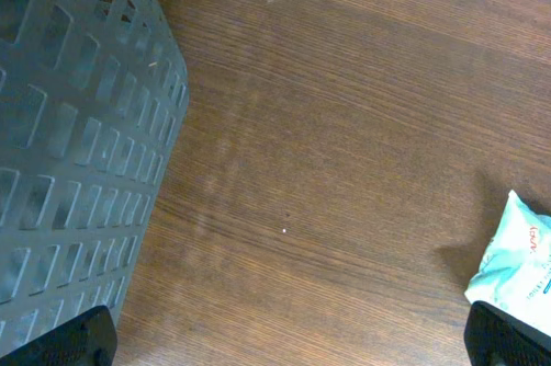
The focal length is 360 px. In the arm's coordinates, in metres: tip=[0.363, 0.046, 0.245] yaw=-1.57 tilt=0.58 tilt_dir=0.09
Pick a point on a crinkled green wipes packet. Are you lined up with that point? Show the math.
Crinkled green wipes packet: at (535, 250)
Spot straight below the gripper: (306, 264)
Gap right in the image: about 0.197 m
Gap up in the image: about 0.017 m
Image right, in the arm's axes = (cos(yaw), sin(yaw)) = (cos(-1.57), sin(-1.57)) = (0.001, -1.000)
Image up, in the arm's axes = (-sin(yaw), cos(yaw)) = (1.000, 0.001)
Move = gap right * image right + gap up * image up = 0.197 * (0.001, -1.000) + 0.017 * (1.000, 0.001) = (0.017, -0.197) m
Goal = tip + move = (0.363, 0.046) + (0.017, -0.197) = (0.380, -0.151) m
Length of the move = sqrt(0.017^2 + (-0.197)^2) = 0.198 m
Lined up (within 0.02 m)? 0.198 >= 0.02, so no
